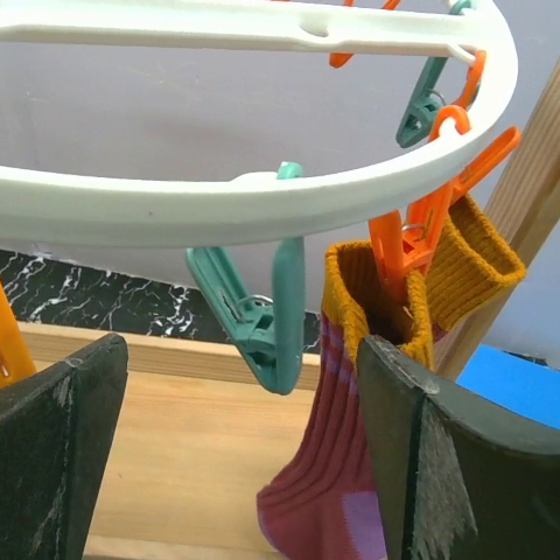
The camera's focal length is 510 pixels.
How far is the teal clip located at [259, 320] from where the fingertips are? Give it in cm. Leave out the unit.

1.0

